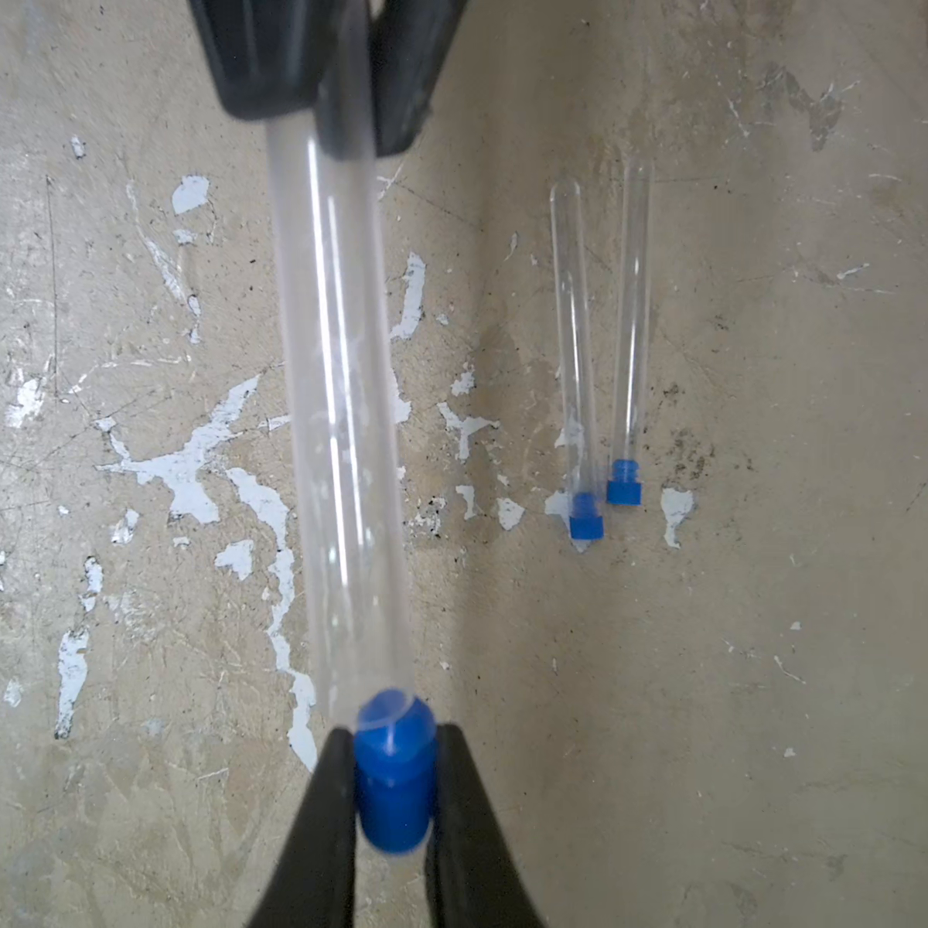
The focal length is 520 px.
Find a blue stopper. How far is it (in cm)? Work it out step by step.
Location: (397, 803)
Endpoints: (356, 777), (434, 775)
Apparent span = √((434 − 356)² + (777 − 775)²) = 78 px
True span ≈ 1.2 cm
Depth = focal length × true span ÷ apparent span = 520 × 1.2 ÷ 78 = 8.0 cm
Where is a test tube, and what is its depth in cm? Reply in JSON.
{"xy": [583, 488], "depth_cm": 26.2}
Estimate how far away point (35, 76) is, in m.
0.20
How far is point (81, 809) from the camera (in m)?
0.21
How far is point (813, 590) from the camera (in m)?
0.31
